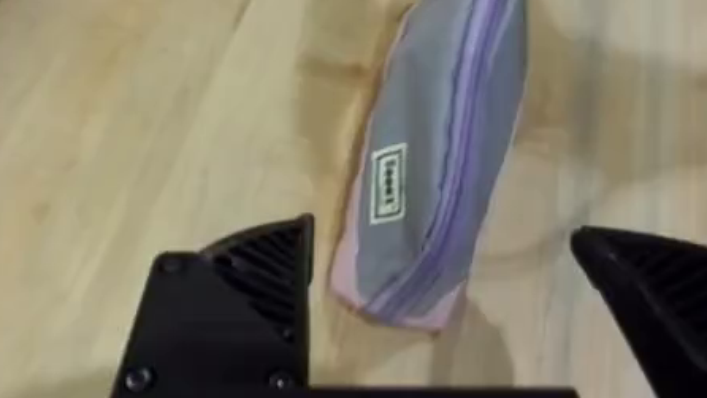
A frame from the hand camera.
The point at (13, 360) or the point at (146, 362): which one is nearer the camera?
the point at (146, 362)
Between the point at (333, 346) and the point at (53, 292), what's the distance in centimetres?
around 15.0 cm
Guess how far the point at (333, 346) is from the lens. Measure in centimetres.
around 31.4 cm
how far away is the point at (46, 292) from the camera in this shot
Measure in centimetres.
around 29.2 cm
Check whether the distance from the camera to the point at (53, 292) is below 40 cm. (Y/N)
Y
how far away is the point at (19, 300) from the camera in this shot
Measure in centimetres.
around 28.8 cm
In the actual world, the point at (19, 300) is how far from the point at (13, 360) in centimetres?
around 3.0 cm
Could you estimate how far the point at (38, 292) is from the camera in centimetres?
around 29.1 cm
